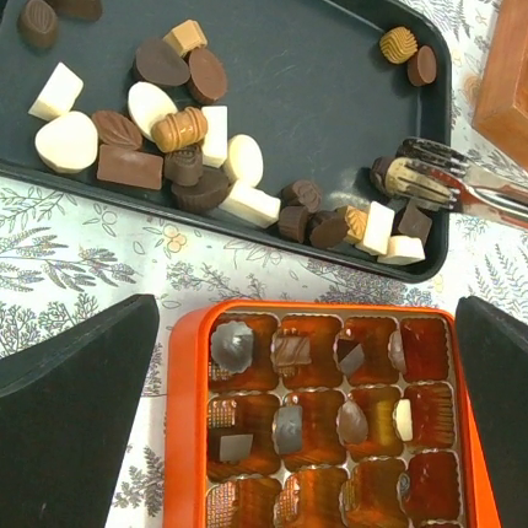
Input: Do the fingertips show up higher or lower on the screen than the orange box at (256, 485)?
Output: higher
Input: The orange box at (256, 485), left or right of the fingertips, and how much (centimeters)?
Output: 3.0 cm to the left
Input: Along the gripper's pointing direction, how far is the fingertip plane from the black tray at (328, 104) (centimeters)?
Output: 26.3 cm
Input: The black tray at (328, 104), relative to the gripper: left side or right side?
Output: right
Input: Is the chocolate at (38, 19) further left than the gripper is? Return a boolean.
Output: true
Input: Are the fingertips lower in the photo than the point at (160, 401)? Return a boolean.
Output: false
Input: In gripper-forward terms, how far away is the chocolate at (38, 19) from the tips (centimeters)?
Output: 20.6 cm
